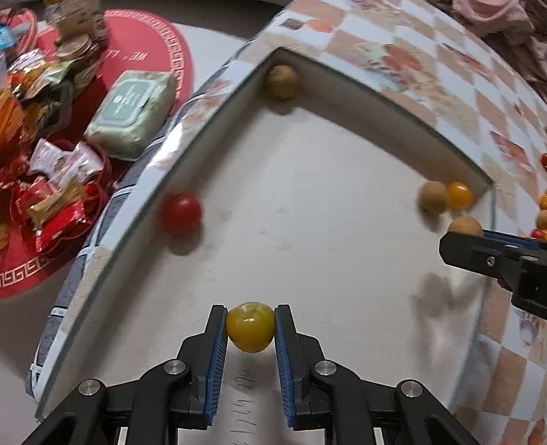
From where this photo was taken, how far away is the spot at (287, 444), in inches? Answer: 4.9 inches
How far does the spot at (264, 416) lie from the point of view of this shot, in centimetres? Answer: 12.8 centimetres
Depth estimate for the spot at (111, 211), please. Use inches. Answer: 6.5 inches
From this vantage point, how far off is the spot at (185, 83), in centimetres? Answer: 44.0 centimetres
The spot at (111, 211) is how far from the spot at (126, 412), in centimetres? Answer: 14.2 centimetres
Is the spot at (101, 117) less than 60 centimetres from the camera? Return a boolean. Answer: true
